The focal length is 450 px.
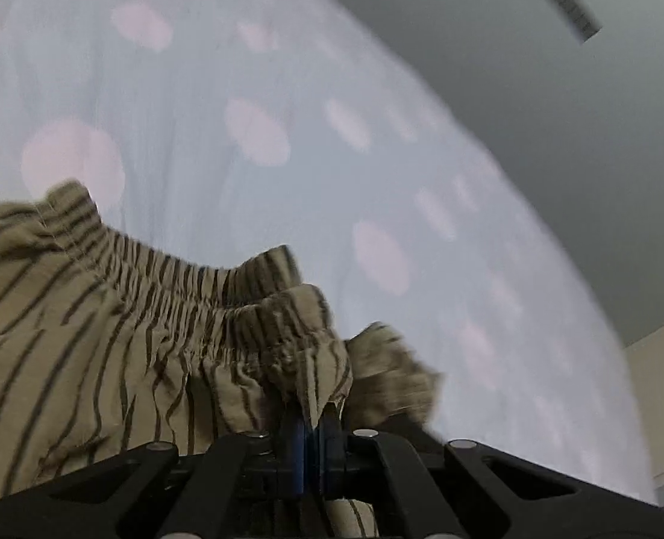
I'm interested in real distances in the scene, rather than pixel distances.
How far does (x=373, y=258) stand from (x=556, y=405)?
0.354 meters

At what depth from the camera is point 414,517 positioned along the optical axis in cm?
6.3

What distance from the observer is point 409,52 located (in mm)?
1567

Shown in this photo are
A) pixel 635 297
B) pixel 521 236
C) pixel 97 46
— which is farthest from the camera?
pixel 635 297

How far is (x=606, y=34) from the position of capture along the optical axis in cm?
131.9

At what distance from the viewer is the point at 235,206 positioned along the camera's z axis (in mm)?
303

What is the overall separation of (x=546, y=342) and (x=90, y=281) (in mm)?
625

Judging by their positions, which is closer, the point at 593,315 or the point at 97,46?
the point at 97,46

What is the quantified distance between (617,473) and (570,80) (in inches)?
56.98

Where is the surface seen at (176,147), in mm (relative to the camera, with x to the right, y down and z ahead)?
(-107, -86, 292)

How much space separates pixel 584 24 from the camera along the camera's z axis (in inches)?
52.35

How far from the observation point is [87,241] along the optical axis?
6.87 inches

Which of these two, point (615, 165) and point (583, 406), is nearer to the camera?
point (583, 406)

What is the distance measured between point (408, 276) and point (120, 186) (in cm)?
26.7

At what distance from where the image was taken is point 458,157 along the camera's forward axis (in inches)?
31.02

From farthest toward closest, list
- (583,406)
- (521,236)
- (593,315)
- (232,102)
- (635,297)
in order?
(635,297)
(593,315)
(521,236)
(583,406)
(232,102)

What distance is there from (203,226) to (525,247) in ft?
2.265

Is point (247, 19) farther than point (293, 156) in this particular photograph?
Yes

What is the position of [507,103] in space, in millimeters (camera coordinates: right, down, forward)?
(685, -658, 1580)

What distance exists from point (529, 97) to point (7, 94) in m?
1.743

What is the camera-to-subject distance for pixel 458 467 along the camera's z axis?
0.269ft

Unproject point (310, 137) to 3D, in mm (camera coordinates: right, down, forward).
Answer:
(-21, -130, 428)

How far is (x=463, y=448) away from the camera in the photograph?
91 mm
